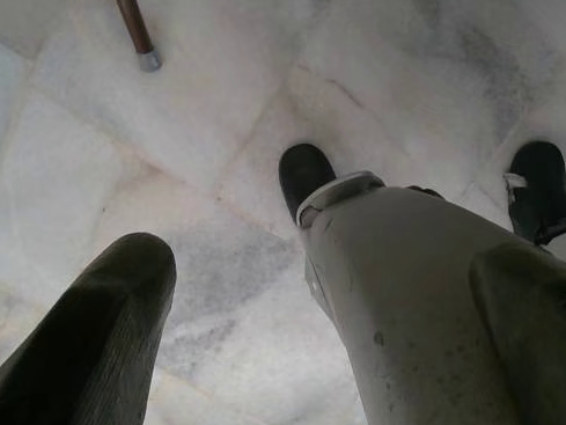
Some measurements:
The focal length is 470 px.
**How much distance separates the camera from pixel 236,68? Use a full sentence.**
The camera is separated from pixel 236,68 by 57.5 cm.

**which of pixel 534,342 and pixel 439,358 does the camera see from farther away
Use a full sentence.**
Of the two, pixel 534,342 and pixel 439,358, the farther is pixel 439,358.

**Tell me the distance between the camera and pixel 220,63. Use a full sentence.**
Relative to the camera, pixel 220,63 sits at a depth of 57.4 cm.

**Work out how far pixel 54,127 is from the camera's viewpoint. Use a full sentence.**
The image puts pixel 54,127 at a depth of 58.3 cm.

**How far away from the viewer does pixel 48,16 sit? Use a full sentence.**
Judging by eye, pixel 48,16 is 56.9 cm from the camera.

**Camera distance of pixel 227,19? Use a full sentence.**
Pixel 227,19 is at a depth of 56.9 cm.

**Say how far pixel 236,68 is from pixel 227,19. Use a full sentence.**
From pixel 236,68 to pixel 227,19 it is 5.8 cm.

